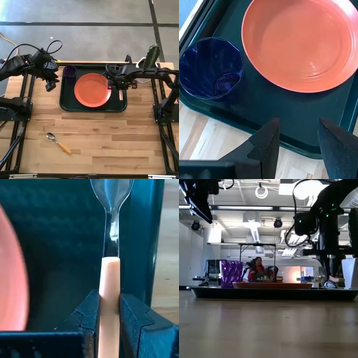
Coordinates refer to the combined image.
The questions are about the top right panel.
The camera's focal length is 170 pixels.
| move to the purple cup located at (211, 68) in tool frame | left 136 mm, then up 1 mm, then forward 192 mm |
